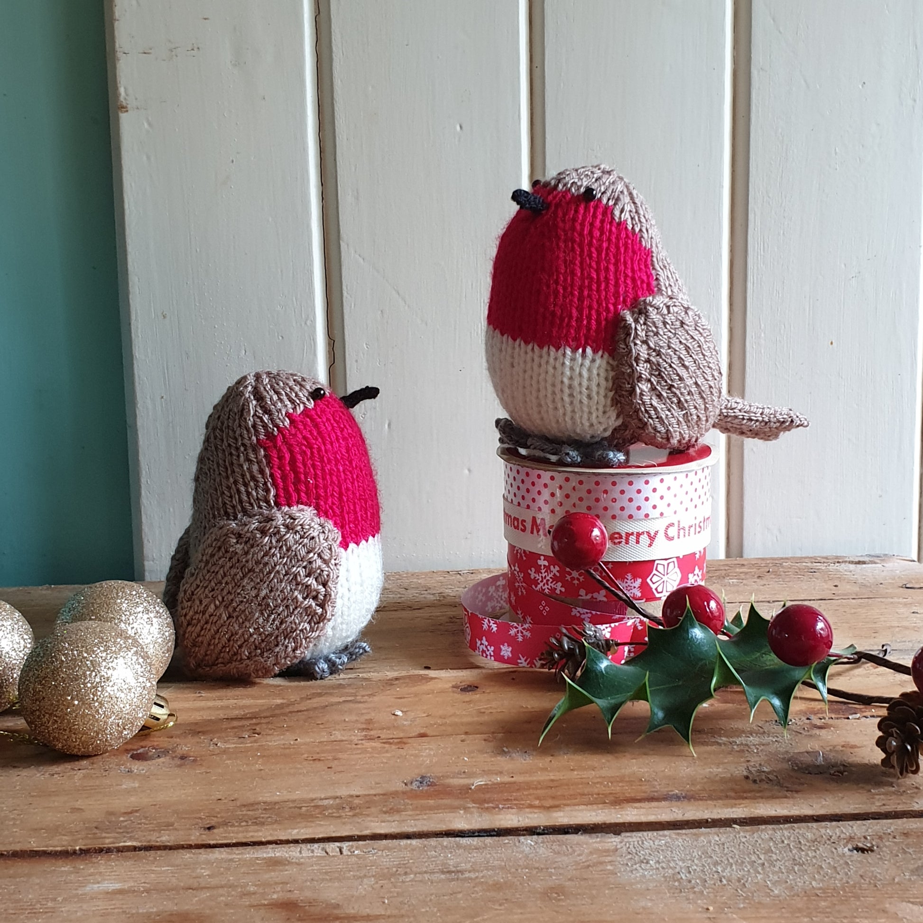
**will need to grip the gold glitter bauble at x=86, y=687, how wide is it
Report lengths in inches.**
about 1.8 inches

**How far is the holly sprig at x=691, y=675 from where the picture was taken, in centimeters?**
about 49.4 centimeters

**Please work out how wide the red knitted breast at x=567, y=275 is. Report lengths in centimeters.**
about 6.2 centimeters

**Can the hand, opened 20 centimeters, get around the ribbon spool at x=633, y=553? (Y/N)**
Y

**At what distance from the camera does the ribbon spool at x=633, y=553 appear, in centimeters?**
about 56.0 centimeters

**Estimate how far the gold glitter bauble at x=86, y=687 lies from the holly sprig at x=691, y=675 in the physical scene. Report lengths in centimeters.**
about 20.7 centimeters

